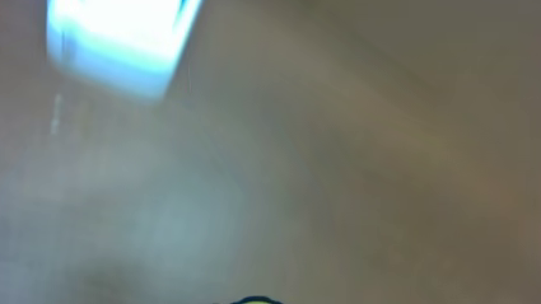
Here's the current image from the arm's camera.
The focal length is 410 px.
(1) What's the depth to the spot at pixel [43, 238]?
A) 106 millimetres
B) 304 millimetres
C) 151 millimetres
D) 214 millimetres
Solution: B
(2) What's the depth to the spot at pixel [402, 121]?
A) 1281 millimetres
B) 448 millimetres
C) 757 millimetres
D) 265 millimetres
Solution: B
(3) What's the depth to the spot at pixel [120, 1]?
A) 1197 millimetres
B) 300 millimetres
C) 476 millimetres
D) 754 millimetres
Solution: B
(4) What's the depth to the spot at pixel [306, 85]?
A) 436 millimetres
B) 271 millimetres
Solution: A
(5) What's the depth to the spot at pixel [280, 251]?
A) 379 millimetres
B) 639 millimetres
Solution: A
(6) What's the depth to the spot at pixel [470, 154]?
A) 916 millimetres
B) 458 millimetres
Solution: B
